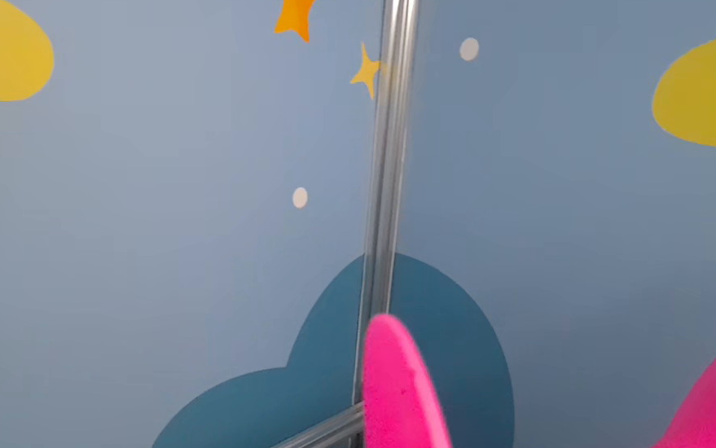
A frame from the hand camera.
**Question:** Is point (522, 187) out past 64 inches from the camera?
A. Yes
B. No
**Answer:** B

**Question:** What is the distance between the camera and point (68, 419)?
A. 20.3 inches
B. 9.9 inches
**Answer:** A

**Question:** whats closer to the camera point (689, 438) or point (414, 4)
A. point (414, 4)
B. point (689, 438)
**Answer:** B

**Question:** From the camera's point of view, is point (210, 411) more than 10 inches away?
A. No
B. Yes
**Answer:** B

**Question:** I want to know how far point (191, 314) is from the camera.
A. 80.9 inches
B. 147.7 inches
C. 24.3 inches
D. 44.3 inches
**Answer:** C

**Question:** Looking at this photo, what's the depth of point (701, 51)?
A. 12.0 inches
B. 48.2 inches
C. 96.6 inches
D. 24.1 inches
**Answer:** D

